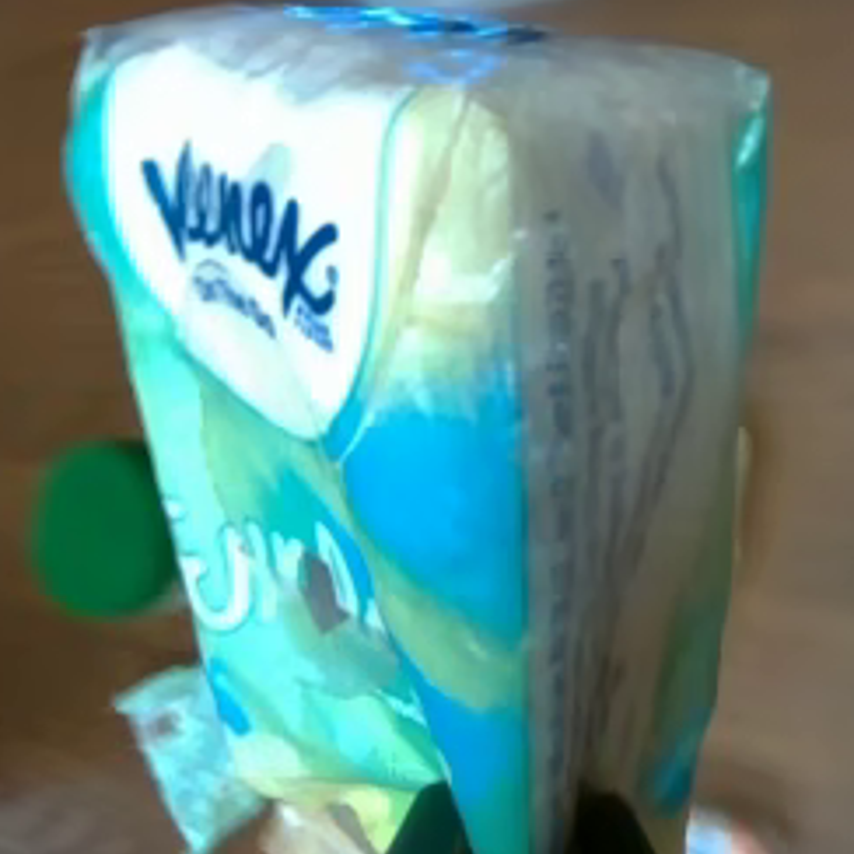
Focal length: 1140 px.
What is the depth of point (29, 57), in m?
0.567
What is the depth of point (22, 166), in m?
0.567
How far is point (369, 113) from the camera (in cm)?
6.5
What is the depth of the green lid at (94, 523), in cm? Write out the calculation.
Actual size ~ 6.2 cm
Opposite edges: (77, 450), (117, 613)
Size in pixels = sqrt((117 - 77)**2 + (613 - 450)**2) = 168 px
Distance = focal length * actual size / size in pixels = 1140 * 6.2 / 168 = 42.1 cm
